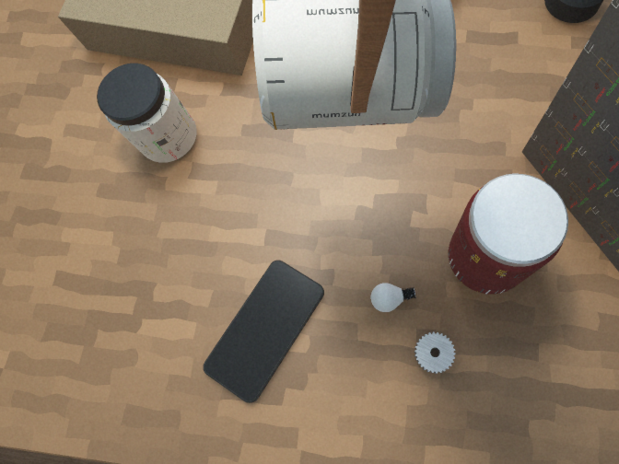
closest between the gear at <441, 348> and the jar at <508, 233>: the jar
depth to the phone at <263, 330>: 22 inches
depth to the surface at <613, 237>: 19 inches
farther of the surface at <473, 239> and the surface at <274, 257>: the surface at <274, 257>
the surface at <291, 316> distance from lens: 22 inches
the surface at <399, 245> distance from lens: 22 inches
